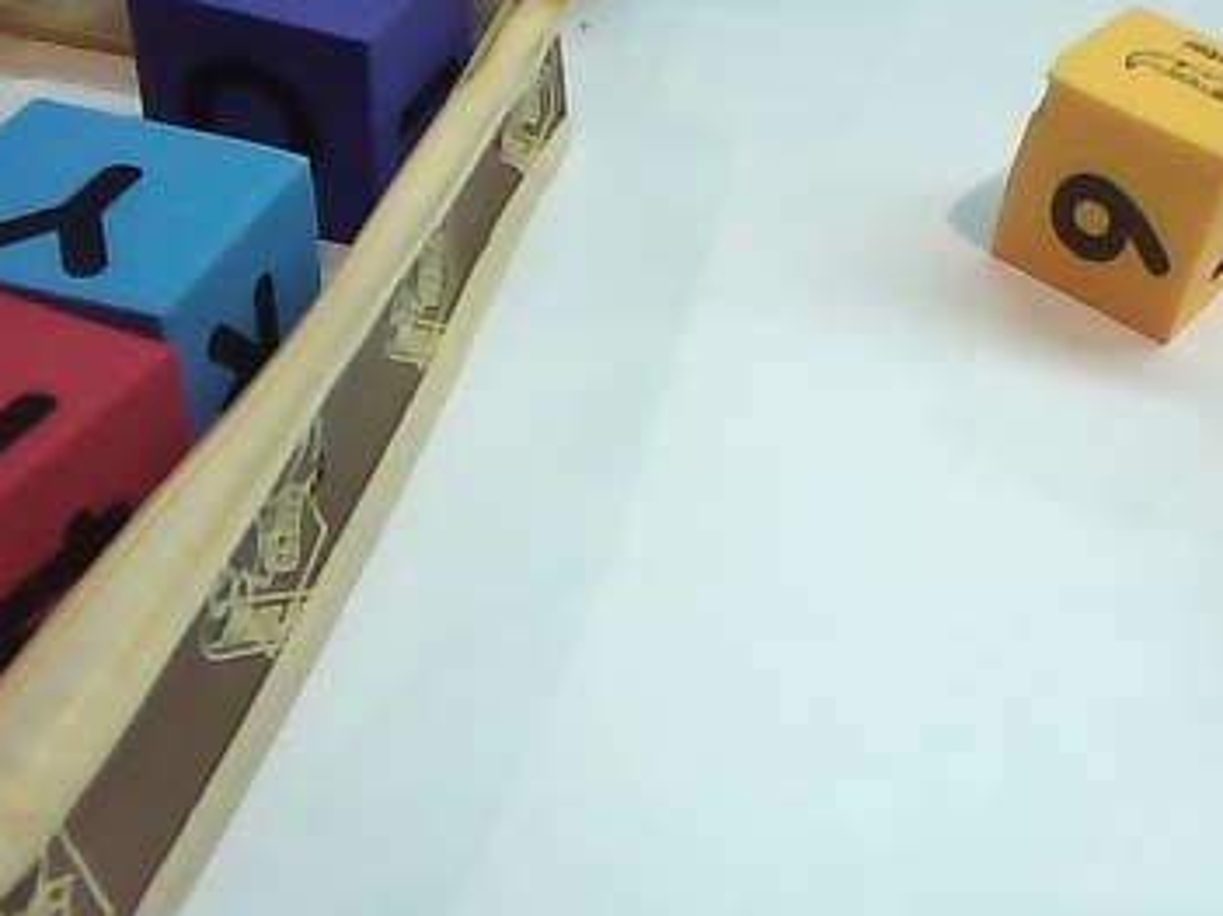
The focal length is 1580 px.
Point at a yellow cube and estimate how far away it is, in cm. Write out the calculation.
Position in the image: (1168, 134)
Opposite edges: (1089, 302), (1209, 35)
Span in the image = √((1209 − 1089)² + (302 − 35)²) = 293 px
Physical span ≈ 6.8 cm
Depth = focal length × physical span / span in the image = 1580 × 6.8 / 293 = 36.7 cm
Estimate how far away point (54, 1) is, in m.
0.377
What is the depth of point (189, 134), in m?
0.271
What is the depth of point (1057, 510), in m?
0.309
